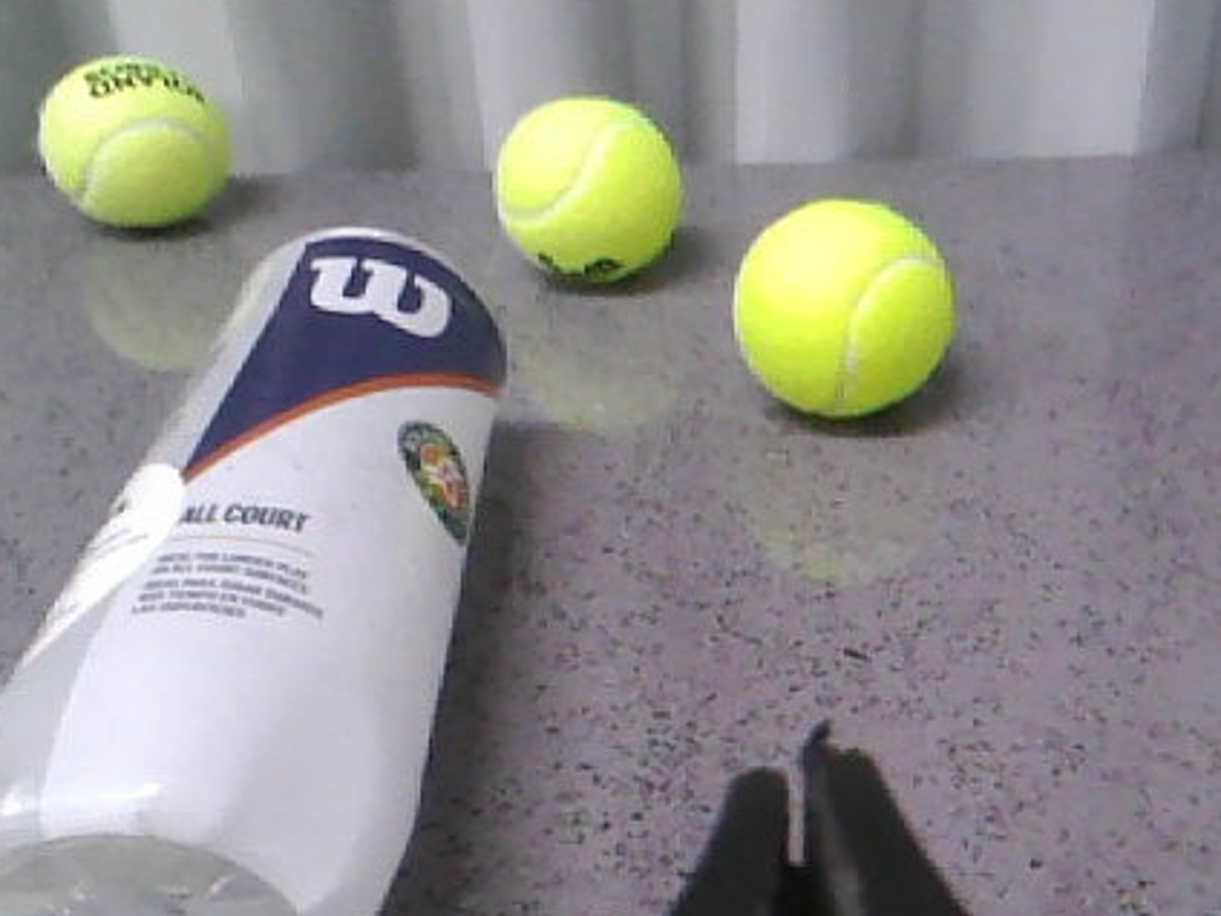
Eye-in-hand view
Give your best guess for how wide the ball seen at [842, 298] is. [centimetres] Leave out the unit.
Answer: 6.5
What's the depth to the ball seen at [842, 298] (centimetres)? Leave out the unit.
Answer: 41.1
